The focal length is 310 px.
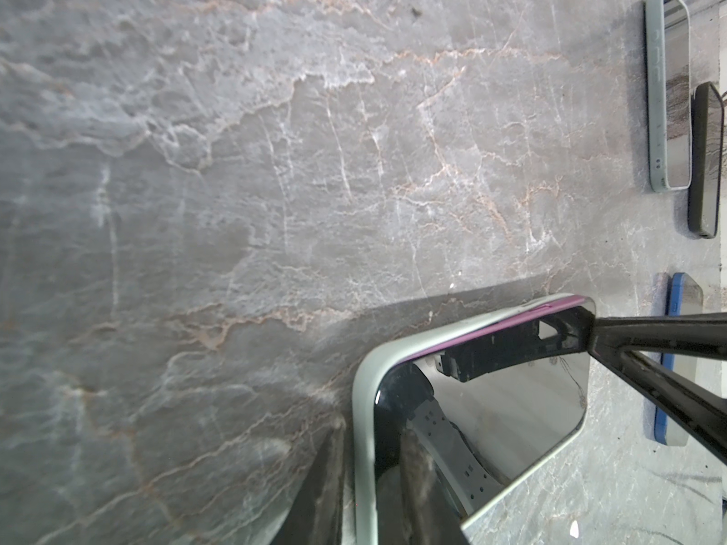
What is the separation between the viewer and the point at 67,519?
2.61 inches

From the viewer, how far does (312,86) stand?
0.09m

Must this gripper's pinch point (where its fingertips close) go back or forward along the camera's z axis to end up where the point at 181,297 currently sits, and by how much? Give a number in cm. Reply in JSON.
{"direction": "back", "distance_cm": 1.8}

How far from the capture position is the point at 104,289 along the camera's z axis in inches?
2.70

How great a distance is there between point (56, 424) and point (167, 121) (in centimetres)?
6.7

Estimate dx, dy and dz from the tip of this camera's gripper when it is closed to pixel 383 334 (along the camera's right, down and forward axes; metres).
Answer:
(0.007, -0.029, 0.015)

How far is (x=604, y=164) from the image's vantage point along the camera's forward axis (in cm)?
20.5

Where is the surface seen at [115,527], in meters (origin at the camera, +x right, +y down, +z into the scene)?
(-0.056, 0.054, 0.071)

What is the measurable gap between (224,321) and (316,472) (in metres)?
0.04

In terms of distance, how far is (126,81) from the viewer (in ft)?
0.23

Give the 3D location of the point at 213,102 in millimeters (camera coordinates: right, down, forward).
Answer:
(-39, -41, 79)

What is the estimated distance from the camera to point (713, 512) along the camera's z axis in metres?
0.39

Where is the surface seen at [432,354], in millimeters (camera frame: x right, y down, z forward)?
(24, 26, 104)

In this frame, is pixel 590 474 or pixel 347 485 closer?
pixel 347 485

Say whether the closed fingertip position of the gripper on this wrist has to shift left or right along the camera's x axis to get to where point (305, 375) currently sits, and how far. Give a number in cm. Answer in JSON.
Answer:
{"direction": "left", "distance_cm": 1.8}

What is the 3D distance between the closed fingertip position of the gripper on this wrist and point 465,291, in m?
0.07

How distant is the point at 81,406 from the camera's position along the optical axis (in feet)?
0.22

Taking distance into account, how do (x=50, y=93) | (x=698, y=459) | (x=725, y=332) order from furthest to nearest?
(x=698, y=459) → (x=725, y=332) → (x=50, y=93)

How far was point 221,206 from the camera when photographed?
81 millimetres

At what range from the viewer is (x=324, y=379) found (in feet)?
0.32

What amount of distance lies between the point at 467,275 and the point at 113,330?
12.0 centimetres

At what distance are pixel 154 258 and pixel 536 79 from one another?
191 millimetres

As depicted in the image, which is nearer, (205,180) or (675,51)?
(205,180)

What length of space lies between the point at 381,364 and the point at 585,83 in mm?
214

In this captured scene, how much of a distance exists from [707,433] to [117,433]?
0.705 feet

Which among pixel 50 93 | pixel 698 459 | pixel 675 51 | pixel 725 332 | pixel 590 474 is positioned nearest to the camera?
pixel 50 93

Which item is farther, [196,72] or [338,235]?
[338,235]
